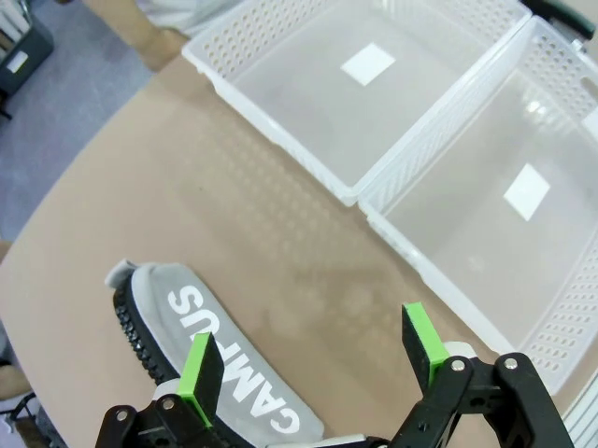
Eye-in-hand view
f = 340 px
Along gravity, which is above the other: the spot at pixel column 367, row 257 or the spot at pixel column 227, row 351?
spot at pixel column 227, row 351
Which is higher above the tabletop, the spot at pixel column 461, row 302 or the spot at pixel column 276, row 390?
spot at pixel column 461, row 302
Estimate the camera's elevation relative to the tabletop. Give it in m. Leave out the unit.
0.293
